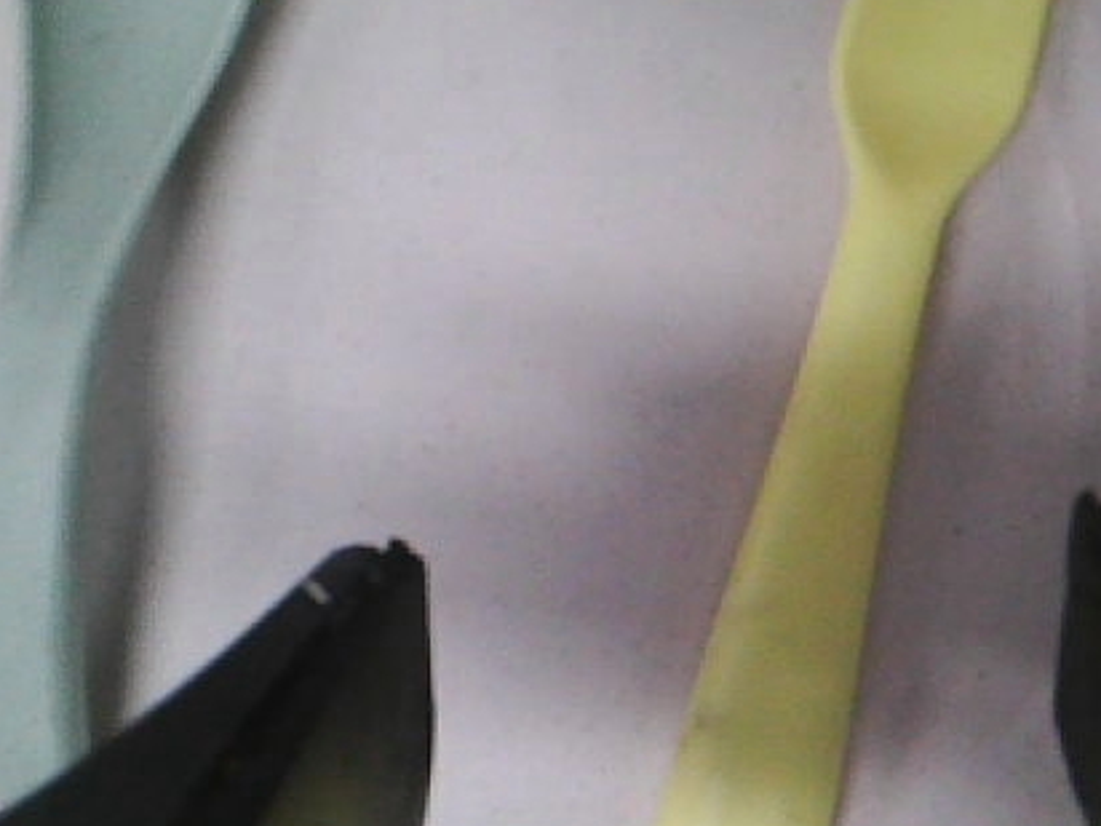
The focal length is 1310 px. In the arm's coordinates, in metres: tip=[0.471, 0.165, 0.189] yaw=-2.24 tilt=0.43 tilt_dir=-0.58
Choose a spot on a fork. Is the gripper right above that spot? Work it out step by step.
Fork: pixel (869, 370)
Going straight down, the gripper lands at: (760, 549)
Error right in the picture ≈ 0.015 m
Error up in the picture ≈ 0.022 m
Picture right, in the arm's axes = (cos(yaw), sin(yaw)) = (cos(-2.24), sin(-2.24)) = (-0.620, -0.784)
Picture up, in the arm's axes = (-sin(yaw), cos(yaw)) = (0.784, -0.620)
Move = error right × picture right + error up × picture up = 0.015 × (-0.620, -0.784) + 0.022 × (0.784, -0.620) = (0.008, -0.025) m
Goal = tip + move = (0.471, 0.165) + (0.008, -0.025) = (0.479, 0.140) m
Distance to move = √(0.008² + (-0.025)²) = 0.026 m
Lined up (within 0.02 m)? 0.026 ≥ 0.02, so no
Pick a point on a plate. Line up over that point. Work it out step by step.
Plate: pixel (511, 199)
Going straight down, the gripper lands at: (760, 549)
Error right in the picture ≈ -0.032 m
Error up in the picture ≈ 0.046 m
Picture right, in the arm's axes = (cos(yaw), sin(yaw)) = (cos(-2.24), sin(-2.24)) = (-0.620, -0.784)
Picture up, in the arm's axes = (-sin(yaw), cos(yaw)) = (0.784, -0.620)
Move = error right × picture right + error up × picture up = -0.032 × (-0.620, -0.784) + 0.046 × (0.784, -0.620) = (0.056, -0.003) m
Goal = tip + move = (0.471, 0.165) + (0.056, -0.003) = (0.527, 0.162) m
Distance to move = √(0.056² + (-0.003)²) = 0.056 m
Lined up before the move (within 0.02 m)? 0.056 ≥ 0.02, so no
